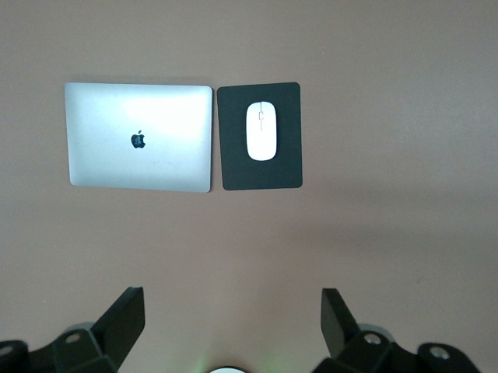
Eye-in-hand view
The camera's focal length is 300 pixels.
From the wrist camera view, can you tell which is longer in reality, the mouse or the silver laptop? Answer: The silver laptop.
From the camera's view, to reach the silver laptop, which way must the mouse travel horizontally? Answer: Left.
